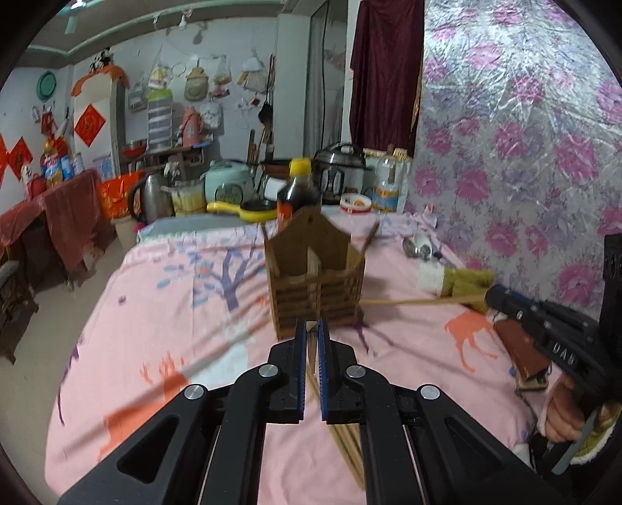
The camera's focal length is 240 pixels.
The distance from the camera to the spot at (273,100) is 191 centimetres.
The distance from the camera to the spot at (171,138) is 166 centimetres.
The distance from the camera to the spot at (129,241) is 157 centimetres.
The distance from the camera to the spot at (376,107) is 93 centimetres.
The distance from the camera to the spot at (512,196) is 43 centimetres.
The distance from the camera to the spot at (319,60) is 172 centimetres.
